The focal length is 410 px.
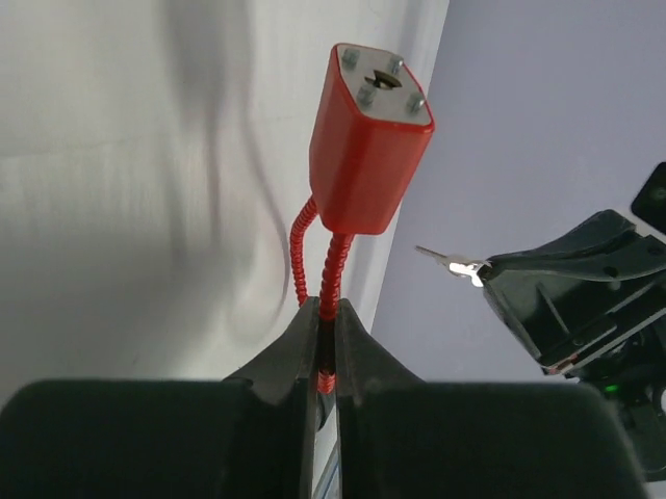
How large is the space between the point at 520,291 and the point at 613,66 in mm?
402

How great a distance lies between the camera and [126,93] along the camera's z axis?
0.242 ft

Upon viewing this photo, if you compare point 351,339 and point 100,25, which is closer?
point 100,25

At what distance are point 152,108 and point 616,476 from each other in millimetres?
90

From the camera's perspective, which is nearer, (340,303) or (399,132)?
(399,132)

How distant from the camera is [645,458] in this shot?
11.31 inches

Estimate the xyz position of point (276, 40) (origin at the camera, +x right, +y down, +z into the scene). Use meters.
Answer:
(-0.017, -0.063, 0.118)

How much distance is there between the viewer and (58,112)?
0.063 m

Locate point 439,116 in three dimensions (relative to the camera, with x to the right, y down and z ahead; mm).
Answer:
(139, -185, 538)

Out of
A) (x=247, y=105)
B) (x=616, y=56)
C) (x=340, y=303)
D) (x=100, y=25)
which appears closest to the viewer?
(x=100, y=25)

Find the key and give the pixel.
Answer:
(447,263)

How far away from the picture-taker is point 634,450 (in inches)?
11.30

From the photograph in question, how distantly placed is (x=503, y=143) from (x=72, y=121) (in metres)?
0.545

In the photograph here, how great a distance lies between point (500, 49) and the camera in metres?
0.489

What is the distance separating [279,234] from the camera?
6.42 inches

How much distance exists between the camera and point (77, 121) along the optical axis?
6.6 centimetres

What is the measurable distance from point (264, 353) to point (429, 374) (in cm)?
65.1

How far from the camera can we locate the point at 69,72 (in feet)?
0.205
